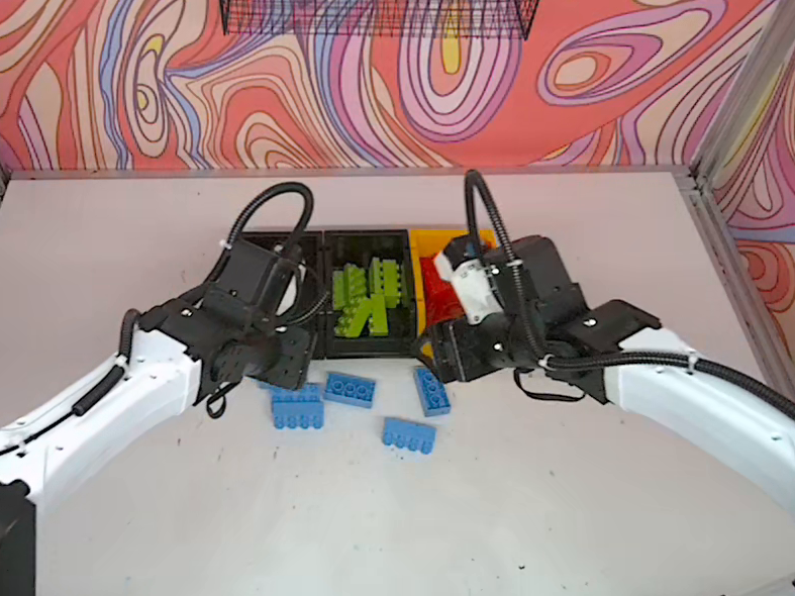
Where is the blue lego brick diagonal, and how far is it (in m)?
(401, 431), 0.920 m
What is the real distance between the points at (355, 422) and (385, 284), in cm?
20.7
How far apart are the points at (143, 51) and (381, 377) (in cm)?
59.3
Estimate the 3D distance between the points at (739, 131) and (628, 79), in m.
0.212
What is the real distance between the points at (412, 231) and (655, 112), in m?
0.484
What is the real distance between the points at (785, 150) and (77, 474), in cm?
105.6
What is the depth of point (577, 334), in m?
0.622
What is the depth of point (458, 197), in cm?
74.3
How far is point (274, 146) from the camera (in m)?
1.252
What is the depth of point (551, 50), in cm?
112.8
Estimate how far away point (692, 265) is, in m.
1.152
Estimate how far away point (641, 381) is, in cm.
57.7
